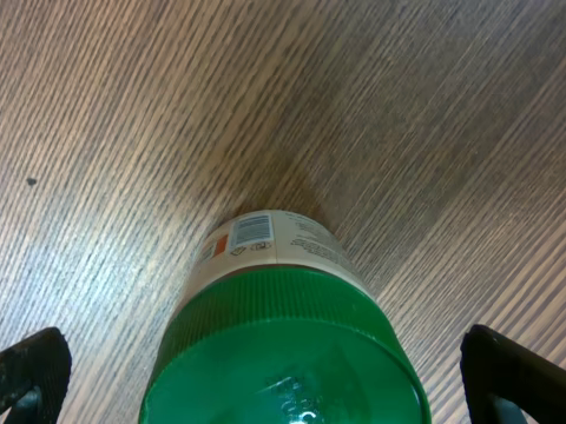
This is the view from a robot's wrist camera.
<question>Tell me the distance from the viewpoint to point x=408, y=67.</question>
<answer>145 mm.</answer>
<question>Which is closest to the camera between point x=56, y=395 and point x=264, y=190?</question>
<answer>Point x=56, y=395 is closer.</answer>
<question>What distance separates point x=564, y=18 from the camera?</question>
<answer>I'd say 143 mm.</answer>
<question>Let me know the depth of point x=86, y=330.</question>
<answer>Somewhere near 169 mm.</answer>
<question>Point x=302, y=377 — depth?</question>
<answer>Approximately 80 mm.</answer>
